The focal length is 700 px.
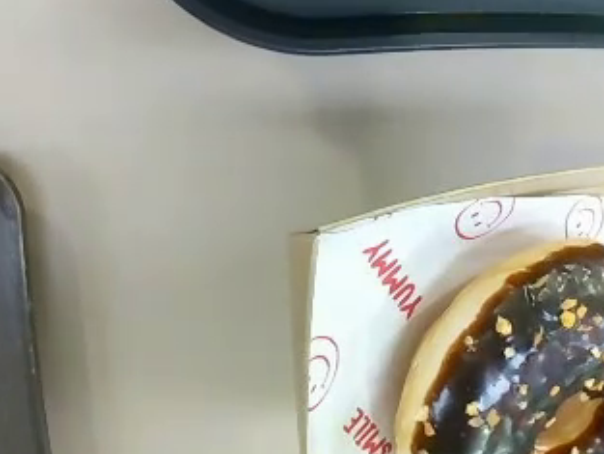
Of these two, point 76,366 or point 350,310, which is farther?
point 76,366

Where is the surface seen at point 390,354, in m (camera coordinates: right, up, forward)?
(0.020, -0.028, 0.152)

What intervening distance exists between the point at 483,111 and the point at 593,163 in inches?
2.72

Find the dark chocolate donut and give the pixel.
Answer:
(550, 395)

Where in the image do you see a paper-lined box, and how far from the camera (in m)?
(352,333), 0.148 m

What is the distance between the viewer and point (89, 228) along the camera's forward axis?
0.36 meters

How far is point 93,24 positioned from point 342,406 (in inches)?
10.72

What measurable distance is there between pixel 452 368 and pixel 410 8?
9.87 inches

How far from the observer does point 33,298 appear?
360 millimetres

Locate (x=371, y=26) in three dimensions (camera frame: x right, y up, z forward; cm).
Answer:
(3.5, 10.4, 35.0)

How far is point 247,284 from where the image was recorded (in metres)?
0.36

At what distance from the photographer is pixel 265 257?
1.184 feet

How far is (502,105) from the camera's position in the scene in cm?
35.7

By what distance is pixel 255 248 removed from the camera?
360mm

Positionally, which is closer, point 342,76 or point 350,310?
point 350,310

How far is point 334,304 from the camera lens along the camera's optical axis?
145mm

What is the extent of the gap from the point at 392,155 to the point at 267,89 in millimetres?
73

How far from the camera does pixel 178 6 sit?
0.35 meters
